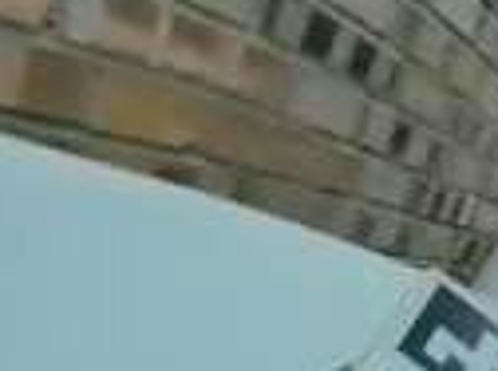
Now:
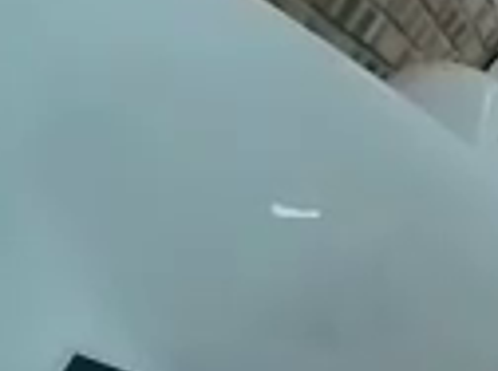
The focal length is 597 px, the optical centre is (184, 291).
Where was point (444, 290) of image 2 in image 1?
out of view
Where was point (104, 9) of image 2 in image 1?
[217, 290]
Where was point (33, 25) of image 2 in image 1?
[159, 318]
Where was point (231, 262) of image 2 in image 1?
out of view
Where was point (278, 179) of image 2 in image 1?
out of view
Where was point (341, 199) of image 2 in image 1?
out of view
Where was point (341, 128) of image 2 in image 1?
hidden
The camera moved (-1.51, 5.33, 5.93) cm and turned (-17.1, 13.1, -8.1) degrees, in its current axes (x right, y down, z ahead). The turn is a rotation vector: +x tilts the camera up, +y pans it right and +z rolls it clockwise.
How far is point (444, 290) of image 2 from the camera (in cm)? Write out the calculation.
Match in image 1: out of view, so can't triangulate
Depth by eye: about 43.4 cm
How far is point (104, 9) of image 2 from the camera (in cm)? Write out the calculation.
Match in image 1: (217, 290)
Lens distortion: too large to triangulate
Depth by eye: about 39.8 cm
